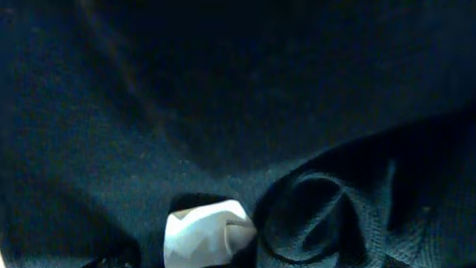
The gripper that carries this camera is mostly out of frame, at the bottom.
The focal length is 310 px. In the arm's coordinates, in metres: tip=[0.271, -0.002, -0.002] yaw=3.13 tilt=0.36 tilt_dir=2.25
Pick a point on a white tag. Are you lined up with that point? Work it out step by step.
White tag: pixel (207, 237)
Spot straight below the gripper: (257, 258)
Error right in the image ~ -0.014 m
Error up in the image ~ 0.009 m
Image right, in the arm's axes = (cos(yaw), sin(yaw)) = (cos(3.13), sin(3.13)) = (-1.000, 0.012)
Image up, in the arm's axes = (-sin(yaw), cos(yaw)) = (-0.012, -1.000)
Move = error right * image right + error up * image up = -0.014 * (-1.000, 0.012) + 0.009 * (-0.012, -1.000) = (0.014, -0.009) m
Target = tip + move = (0.271, -0.002) + (0.014, -0.009) = (0.285, -0.011) m
Length of the move = sqrt(0.014**2 + (-0.009)**2) = 0.017 m
Lined up (within 0.02 m)? 0.017 < 0.02, so yes
